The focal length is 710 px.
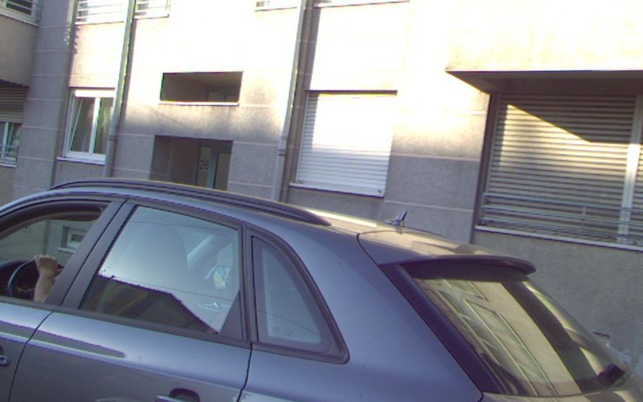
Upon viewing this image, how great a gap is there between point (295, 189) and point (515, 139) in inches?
130

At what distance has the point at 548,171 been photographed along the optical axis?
7889 millimetres

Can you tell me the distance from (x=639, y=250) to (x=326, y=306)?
5136 millimetres

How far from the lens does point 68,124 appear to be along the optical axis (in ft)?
45.7

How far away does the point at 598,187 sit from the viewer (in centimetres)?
751

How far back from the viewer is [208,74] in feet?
37.4

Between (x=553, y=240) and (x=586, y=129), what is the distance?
4.04ft

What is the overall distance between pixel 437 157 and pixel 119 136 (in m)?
6.33

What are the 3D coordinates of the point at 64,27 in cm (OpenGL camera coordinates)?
(-479, 313, -1404)

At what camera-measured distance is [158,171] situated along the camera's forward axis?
40.0 feet

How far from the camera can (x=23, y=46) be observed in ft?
47.4

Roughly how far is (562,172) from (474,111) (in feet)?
4.16

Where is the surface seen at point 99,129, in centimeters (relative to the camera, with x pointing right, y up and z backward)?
(-403, 125, -1353)

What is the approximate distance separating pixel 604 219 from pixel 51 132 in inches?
414

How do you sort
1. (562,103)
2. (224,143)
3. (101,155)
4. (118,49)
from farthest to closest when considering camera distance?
(101,155)
(118,49)
(224,143)
(562,103)

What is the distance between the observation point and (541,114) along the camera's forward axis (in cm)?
801

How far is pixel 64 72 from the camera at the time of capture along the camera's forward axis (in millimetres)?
13929

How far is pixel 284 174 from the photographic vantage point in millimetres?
10157

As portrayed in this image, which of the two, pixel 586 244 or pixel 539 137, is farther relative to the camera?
pixel 539 137

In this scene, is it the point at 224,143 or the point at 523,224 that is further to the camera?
the point at 224,143

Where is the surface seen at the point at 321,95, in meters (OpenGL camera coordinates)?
(0.02, 1.41, -10.07)

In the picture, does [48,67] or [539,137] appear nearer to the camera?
[539,137]

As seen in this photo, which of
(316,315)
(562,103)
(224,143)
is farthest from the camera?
(224,143)
